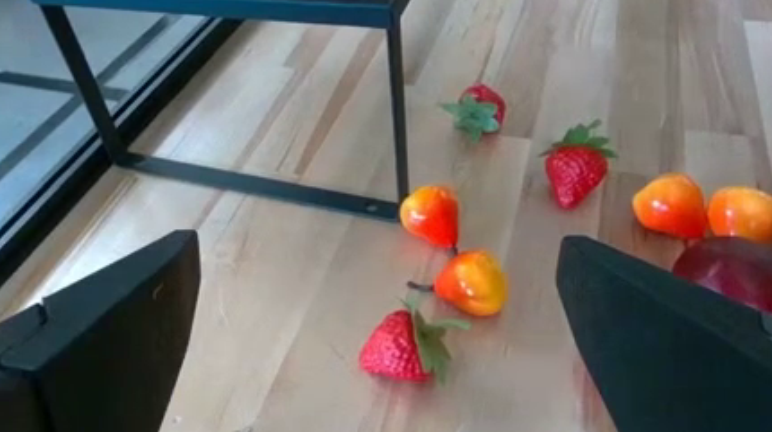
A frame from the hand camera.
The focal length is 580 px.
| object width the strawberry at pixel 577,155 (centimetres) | 4 |
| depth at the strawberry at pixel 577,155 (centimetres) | 32 |
